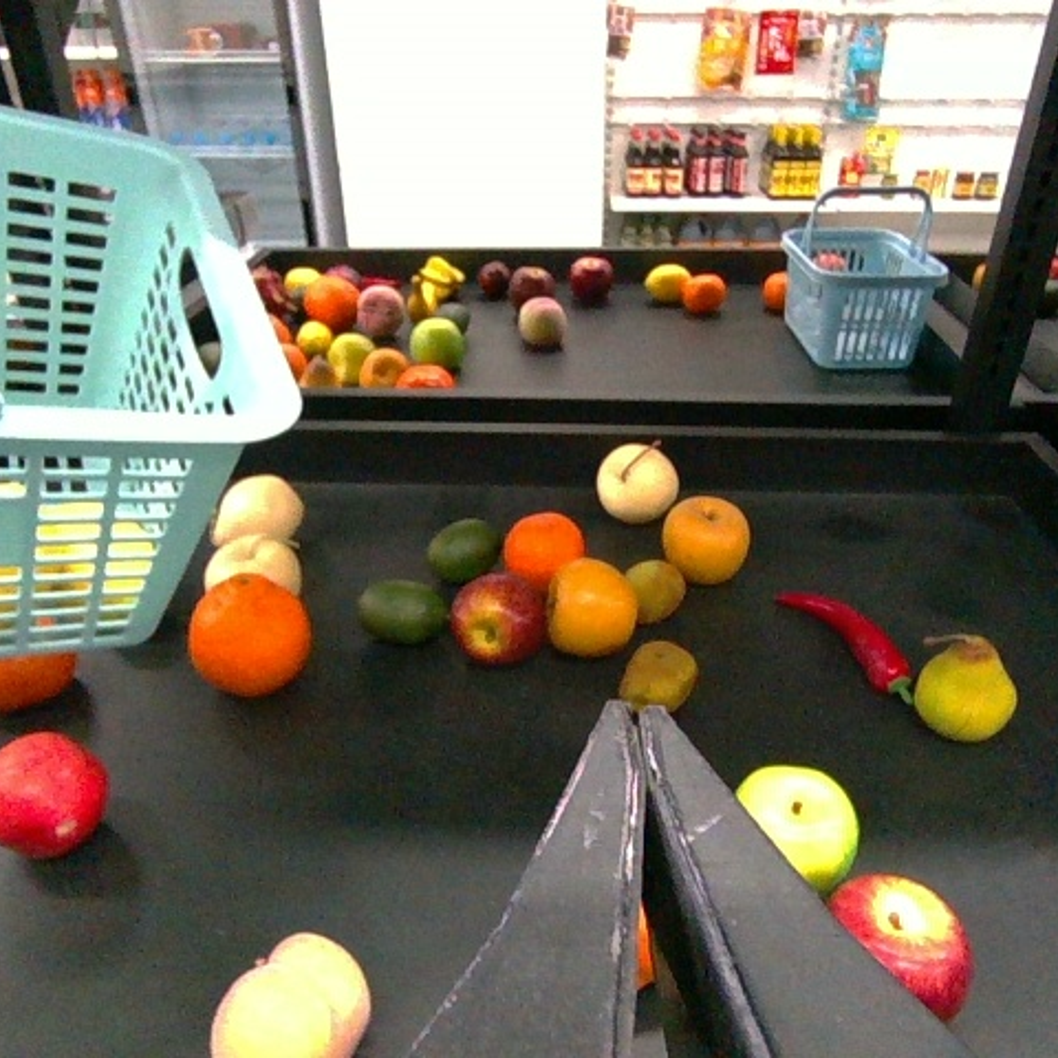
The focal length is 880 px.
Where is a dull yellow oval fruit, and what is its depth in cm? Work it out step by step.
Pixel: (660, 673)
Edge pixels: (629, 663), (691, 694)
Span in pixels = √((691 - 629)² + (694 - 663)²) = 69 px
Actual span ≈ 5.5 cm
Depth = focal length × actual span / span in pixels = 880 × 5.5 / 69 = 70.1 cm
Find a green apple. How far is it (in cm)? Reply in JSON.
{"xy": [801, 814], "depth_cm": 56.0}
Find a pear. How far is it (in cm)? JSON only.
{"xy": [966, 686], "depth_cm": 68.2}
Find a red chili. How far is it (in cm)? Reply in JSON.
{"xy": [876, 653], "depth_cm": 76.7}
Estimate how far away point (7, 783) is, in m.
0.566
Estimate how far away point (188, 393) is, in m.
0.483
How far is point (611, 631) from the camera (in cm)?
77.0
